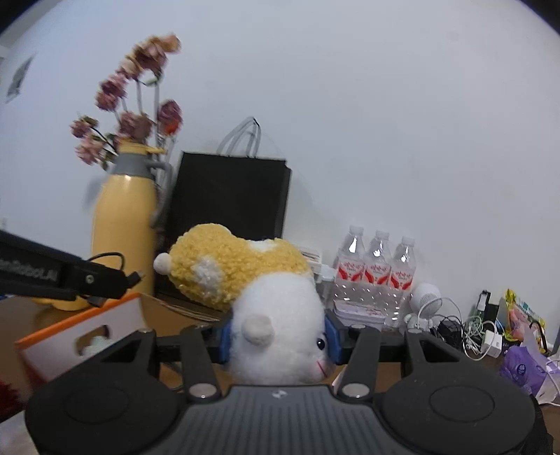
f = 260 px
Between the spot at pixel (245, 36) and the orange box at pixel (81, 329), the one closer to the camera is the orange box at pixel (81, 329).
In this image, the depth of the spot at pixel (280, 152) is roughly 591 millimetres.
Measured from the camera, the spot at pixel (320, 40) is 527 millimetres away.
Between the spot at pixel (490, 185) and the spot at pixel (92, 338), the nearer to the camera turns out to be the spot at pixel (92, 338).
